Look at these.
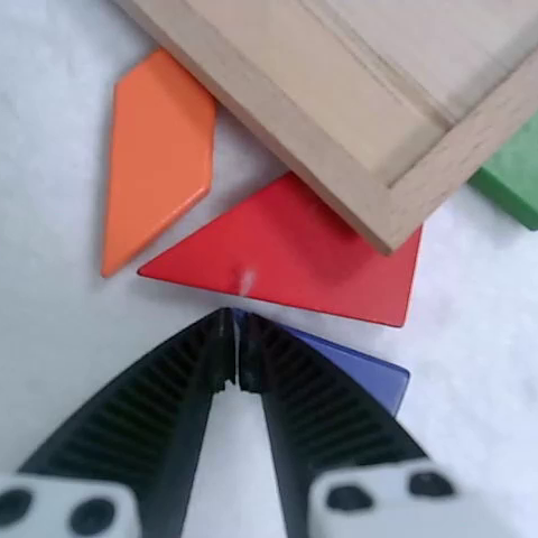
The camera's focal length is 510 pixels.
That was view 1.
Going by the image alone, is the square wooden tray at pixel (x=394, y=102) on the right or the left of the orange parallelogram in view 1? Right.
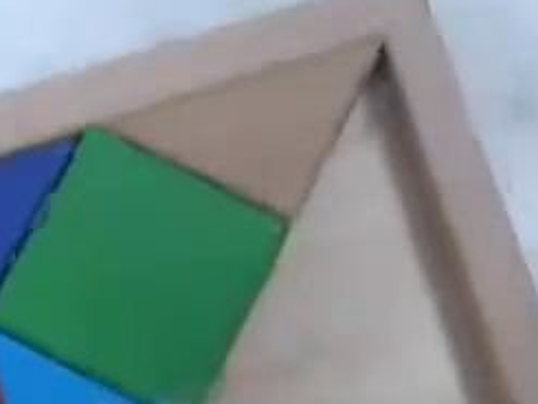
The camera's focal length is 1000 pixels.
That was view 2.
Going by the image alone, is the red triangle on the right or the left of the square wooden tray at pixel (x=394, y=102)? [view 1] Left.
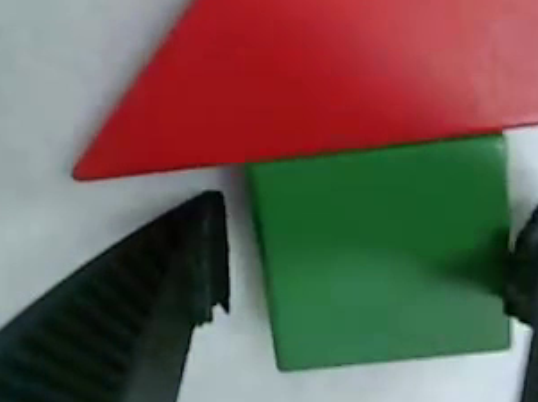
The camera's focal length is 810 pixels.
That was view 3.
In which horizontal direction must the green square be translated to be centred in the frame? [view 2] Right.
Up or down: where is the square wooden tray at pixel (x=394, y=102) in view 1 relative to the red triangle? Up.
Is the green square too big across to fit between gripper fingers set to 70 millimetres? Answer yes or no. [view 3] No.
